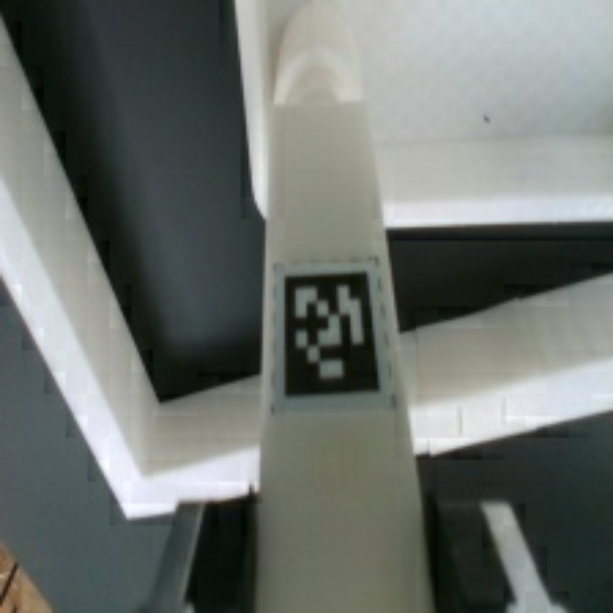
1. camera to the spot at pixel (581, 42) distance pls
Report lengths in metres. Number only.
0.169
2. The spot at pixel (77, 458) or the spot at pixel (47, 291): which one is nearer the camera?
spot at pixel (47, 291)
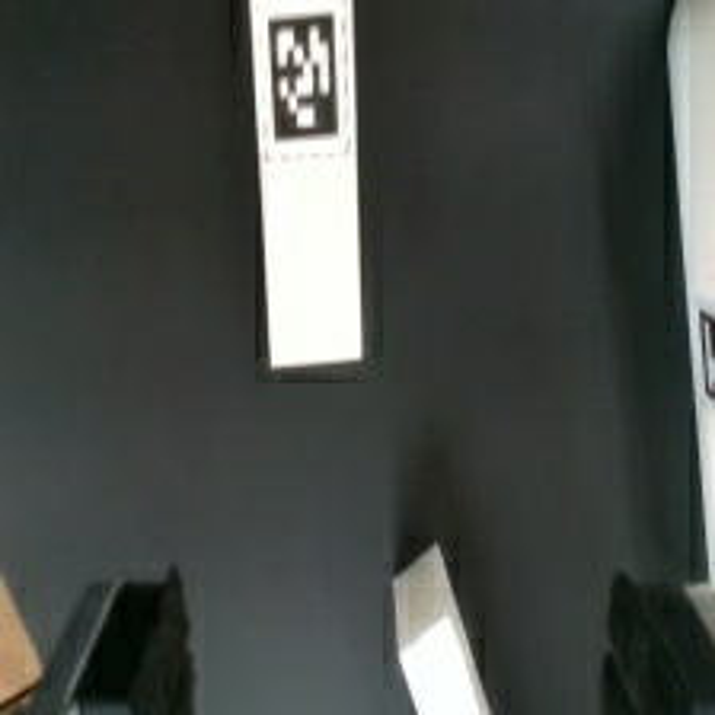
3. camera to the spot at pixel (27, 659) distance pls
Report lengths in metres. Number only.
0.216
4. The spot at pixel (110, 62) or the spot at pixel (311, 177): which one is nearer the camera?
spot at pixel (311, 177)
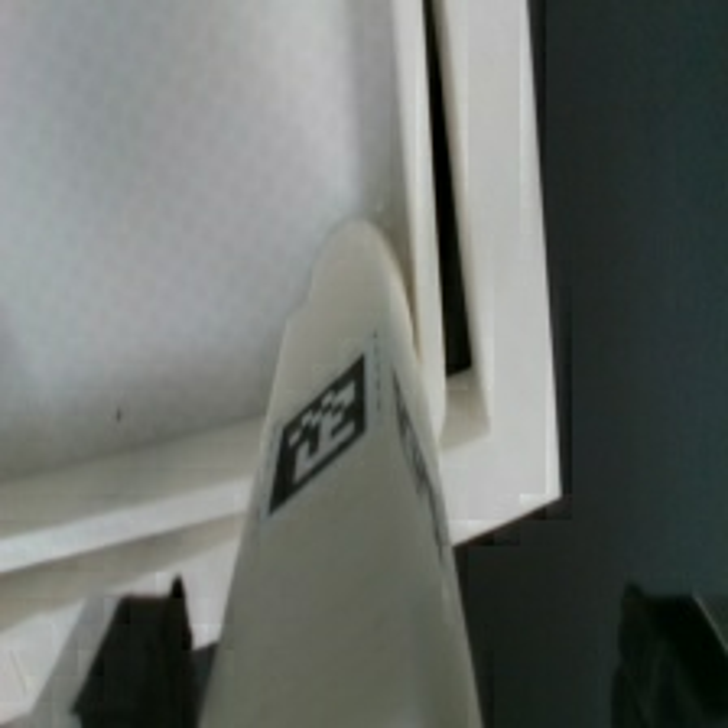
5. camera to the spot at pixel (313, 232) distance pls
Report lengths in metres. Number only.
0.173
